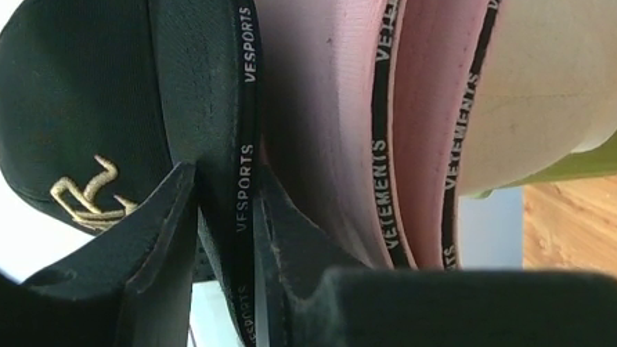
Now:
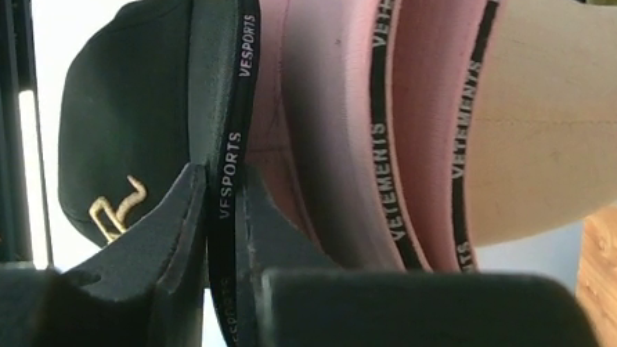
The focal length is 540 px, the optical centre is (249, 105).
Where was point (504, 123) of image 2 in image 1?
hidden
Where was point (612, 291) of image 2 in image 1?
hidden
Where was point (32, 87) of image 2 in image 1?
out of view
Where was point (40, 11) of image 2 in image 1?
out of view
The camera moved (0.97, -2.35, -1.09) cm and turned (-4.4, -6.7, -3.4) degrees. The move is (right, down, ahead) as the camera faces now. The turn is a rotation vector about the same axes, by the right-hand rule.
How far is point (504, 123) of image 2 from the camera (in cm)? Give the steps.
In image 1: hidden, so can't triangulate
Depth ≈ 18.0 cm
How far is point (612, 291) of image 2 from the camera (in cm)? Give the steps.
In image 1: hidden, so can't triangulate
Depth ≈ 71.4 cm
